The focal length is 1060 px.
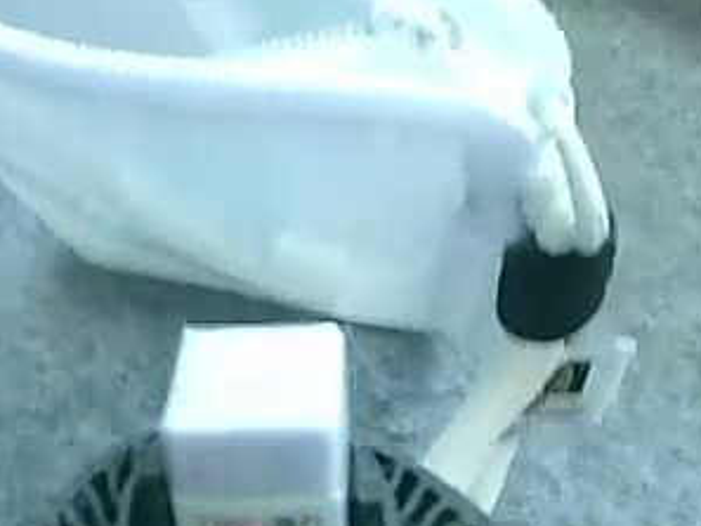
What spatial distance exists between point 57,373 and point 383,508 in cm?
23.1

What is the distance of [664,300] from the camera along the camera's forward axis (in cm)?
34.4

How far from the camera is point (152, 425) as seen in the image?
31.5 centimetres

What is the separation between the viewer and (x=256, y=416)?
110 mm

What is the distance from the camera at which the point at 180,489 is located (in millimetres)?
113

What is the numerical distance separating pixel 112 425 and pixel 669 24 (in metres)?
0.266

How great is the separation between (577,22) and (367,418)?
198mm

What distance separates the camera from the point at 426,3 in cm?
13.0

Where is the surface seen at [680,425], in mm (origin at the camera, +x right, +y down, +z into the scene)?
(97, 48, 317)

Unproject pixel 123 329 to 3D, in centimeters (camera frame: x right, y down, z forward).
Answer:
(-7.2, 2.1, 33.6)

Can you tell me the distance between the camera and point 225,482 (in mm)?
112

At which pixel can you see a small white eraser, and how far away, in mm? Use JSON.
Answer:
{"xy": [251, 399], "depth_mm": 112}

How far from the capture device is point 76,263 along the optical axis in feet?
1.154

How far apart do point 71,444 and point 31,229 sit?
8.7cm

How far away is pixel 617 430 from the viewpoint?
0.316 m
